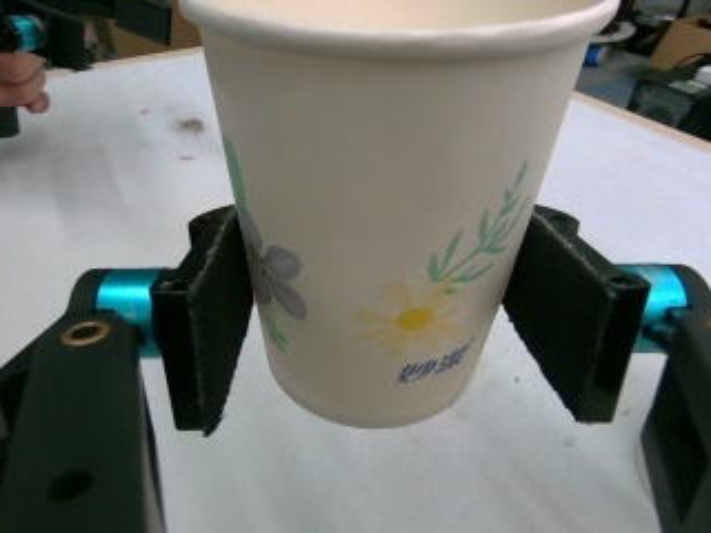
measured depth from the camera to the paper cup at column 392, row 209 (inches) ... 2.6
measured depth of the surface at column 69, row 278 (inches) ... 9.7
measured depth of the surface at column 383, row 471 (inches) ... 7.0
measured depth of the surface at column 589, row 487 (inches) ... 7.0
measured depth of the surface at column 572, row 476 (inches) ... 7.1
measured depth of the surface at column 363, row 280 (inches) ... 3.0
